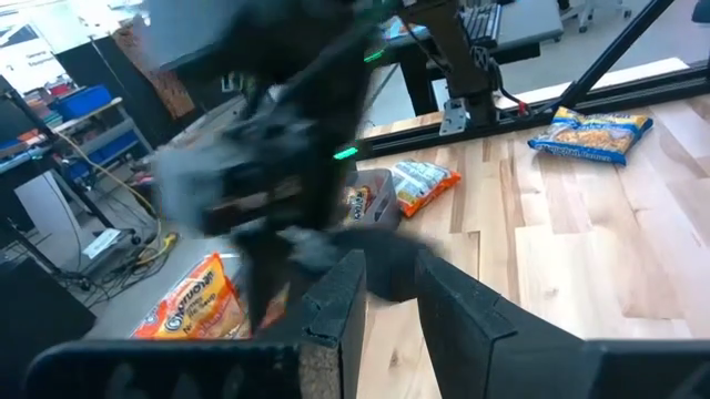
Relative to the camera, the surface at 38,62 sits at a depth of 13 feet.
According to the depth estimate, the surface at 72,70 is 14 feet from the camera.
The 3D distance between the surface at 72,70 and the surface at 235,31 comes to 18 feet.
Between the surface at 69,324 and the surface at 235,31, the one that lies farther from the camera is the surface at 69,324.
